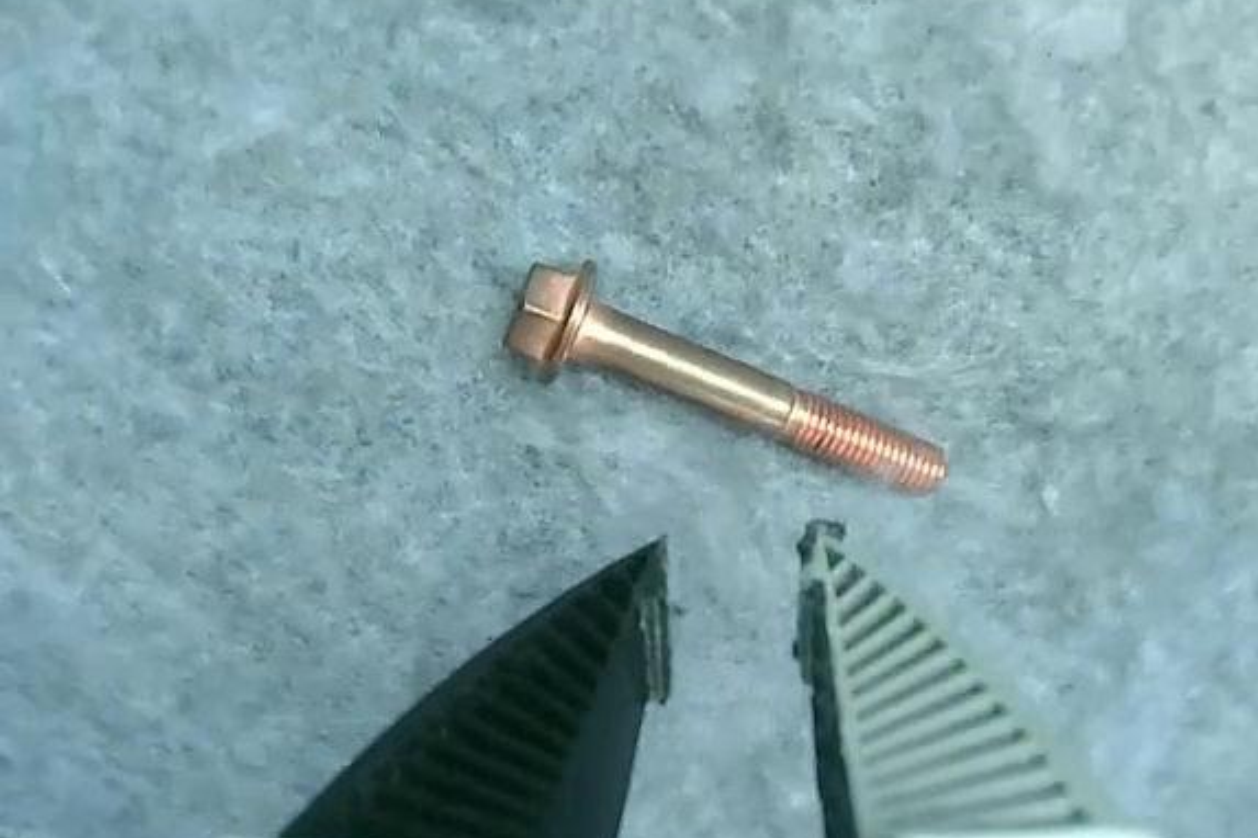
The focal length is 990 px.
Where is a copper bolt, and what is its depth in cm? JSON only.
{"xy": [563, 325], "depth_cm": 14.7}
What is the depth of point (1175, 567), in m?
0.181
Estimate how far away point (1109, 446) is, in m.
0.172
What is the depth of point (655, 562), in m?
0.127
